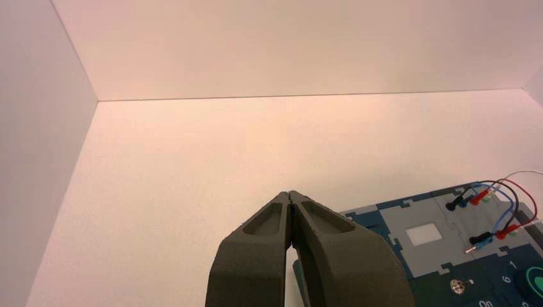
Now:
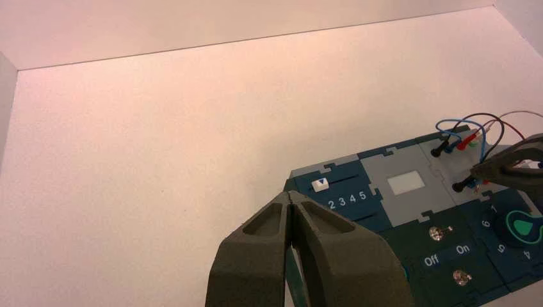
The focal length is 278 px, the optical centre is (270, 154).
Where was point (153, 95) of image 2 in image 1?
[203, 129]
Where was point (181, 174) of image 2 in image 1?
[218, 201]
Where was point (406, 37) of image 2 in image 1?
[434, 104]
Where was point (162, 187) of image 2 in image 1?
[200, 211]
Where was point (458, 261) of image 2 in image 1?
out of view
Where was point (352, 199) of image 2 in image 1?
hidden
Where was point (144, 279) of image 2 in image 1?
[172, 295]
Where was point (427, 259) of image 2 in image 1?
out of view
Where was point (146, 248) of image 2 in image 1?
[178, 265]
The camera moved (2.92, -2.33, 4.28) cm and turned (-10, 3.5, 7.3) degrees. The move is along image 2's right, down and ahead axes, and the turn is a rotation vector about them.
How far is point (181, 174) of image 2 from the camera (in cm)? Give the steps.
In image 1: (218, 201)
Lens distortion: small
Without the rotation = (218, 201) rotated by (10, -3.5, -7.3) degrees = (205, 160)
Parallax in x = 205 - 181 = 24 px
Pixels from centre = 205 - 270 = -65 px
Depth = (focal length * move right - pixels from centre * move ahead) / parallax = (278 * 2.92 - (-65) * 4.28) / 24 = (811.76 - (-278.2)) / 24 = 1089.96 / 24 = 45.4 cm
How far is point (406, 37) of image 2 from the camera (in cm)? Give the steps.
In image 1: (434, 104)
Lens distortion: small
Without the rotation = (434, 104) rotated by (10, -3.5, -7.3) degrees = (409, 34)
Parallax in x = 409 - 406 = 3 px, too small to triangulate
Depth by eye ~ 66.2 cm
